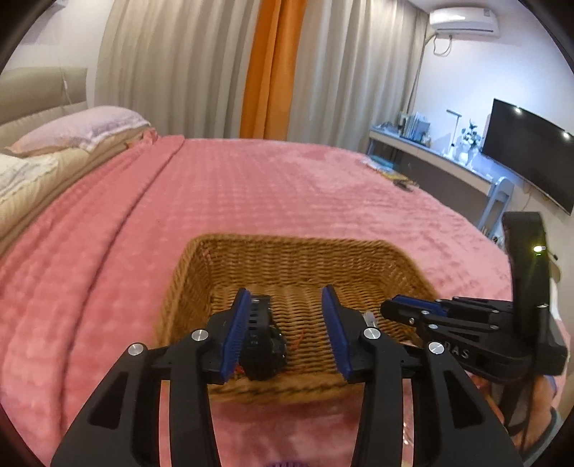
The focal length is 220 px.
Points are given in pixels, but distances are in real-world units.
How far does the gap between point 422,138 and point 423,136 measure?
27 mm

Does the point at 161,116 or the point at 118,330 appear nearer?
the point at 118,330

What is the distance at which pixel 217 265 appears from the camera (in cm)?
26.0

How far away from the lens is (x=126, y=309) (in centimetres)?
20.2

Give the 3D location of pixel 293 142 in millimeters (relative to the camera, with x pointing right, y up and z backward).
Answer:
(64, 865, -1862)

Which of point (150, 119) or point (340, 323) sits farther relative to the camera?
point (150, 119)

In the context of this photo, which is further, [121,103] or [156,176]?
[121,103]

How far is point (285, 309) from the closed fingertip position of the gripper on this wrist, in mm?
124

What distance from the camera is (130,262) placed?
0.265 m

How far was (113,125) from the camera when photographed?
1.915 ft

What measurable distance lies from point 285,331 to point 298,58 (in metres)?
2.078

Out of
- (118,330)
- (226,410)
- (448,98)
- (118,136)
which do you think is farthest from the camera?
(448,98)

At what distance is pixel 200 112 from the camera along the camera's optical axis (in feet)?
4.831

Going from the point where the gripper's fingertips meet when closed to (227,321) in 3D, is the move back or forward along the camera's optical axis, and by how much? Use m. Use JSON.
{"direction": "back", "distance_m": 0.040}

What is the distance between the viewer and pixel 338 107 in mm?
1770

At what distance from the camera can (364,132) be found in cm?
194.4

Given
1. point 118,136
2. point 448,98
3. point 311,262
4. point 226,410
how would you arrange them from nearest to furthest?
point 226,410 → point 311,262 → point 118,136 → point 448,98

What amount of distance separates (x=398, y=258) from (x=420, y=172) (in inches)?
77.84

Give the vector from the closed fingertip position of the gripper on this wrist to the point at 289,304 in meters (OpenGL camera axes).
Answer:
(0.004, -0.043, -0.123)

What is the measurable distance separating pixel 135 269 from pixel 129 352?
0.813ft

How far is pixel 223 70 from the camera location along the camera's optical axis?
1.320 m

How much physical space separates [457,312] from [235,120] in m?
1.869

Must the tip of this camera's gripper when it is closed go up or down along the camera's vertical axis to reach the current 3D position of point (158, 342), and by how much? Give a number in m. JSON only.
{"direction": "down", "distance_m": 0.042}

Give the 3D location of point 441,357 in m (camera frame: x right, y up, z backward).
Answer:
(0.060, -0.046, -0.061)

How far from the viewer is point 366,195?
63.8 cm

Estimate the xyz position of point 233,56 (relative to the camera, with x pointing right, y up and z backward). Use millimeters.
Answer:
(-420, 1430, -1272)

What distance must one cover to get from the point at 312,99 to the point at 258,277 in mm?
1908
